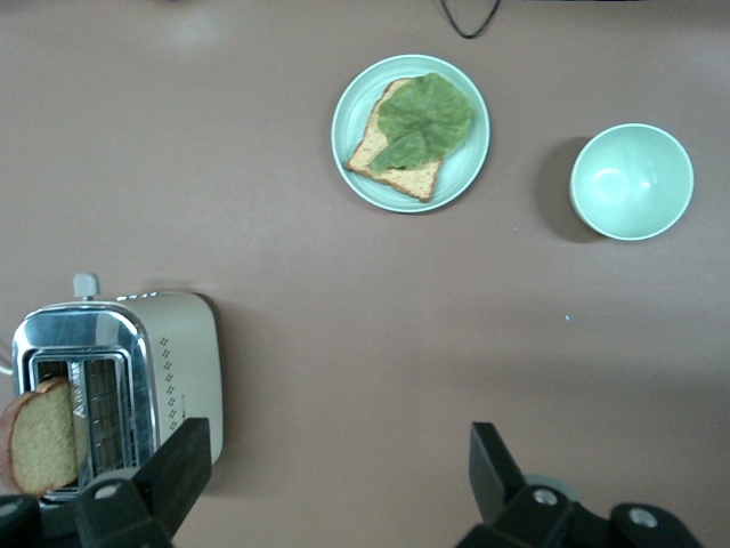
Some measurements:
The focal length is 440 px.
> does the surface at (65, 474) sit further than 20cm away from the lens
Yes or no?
Yes
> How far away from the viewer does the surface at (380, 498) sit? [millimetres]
608mm
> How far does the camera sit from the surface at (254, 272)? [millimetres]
609mm
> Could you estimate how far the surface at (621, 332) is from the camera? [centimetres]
56.9cm
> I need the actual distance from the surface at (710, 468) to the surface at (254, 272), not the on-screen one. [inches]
25.6in
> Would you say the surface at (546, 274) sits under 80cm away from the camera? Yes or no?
Yes
